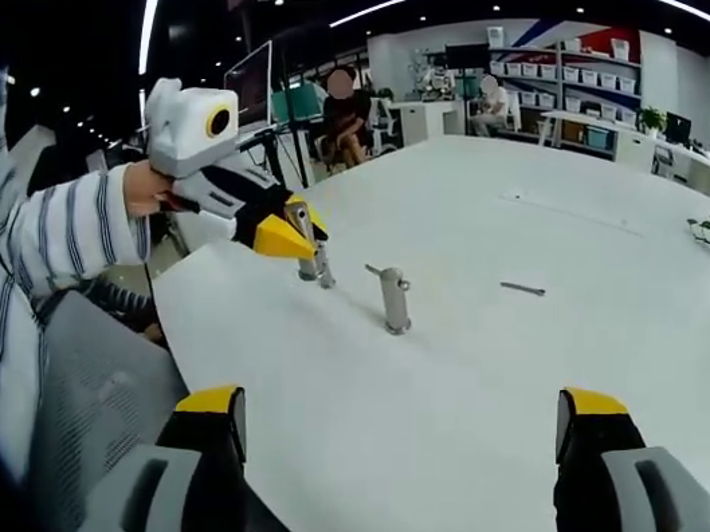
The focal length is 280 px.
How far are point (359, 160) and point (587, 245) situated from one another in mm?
2148

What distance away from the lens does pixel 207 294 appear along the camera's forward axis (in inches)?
15.50

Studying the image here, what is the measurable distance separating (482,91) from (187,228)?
414.7cm

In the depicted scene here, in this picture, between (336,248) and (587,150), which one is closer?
(336,248)

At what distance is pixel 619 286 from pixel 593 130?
486.0 centimetres

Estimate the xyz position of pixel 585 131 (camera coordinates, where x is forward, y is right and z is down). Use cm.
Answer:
(305.5, 362.2, -221.1)

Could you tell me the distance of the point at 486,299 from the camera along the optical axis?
0.912 feet

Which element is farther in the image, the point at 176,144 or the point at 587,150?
the point at 587,150

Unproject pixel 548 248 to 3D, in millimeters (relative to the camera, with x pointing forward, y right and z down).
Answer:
(327, 265, -25)

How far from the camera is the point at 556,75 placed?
10.053 ft

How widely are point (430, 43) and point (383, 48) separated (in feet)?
3.326

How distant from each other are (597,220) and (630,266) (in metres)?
0.140

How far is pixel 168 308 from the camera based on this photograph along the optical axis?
0.383 meters

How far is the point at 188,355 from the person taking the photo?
0.955 feet

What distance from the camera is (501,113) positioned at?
329.6 centimetres

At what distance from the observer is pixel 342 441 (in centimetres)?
18.6

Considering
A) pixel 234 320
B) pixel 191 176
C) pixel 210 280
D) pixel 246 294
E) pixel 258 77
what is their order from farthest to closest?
pixel 258 77
pixel 210 280
pixel 246 294
pixel 234 320
pixel 191 176

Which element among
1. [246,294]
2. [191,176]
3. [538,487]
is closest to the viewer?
[538,487]

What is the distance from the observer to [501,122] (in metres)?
3.355

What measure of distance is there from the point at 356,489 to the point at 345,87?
2.523 metres

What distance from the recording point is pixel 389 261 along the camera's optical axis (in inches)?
14.57

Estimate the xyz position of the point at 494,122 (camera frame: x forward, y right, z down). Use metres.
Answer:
(3.362, 1.951, -2.094)

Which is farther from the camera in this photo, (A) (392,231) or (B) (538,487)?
(A) (392,231)
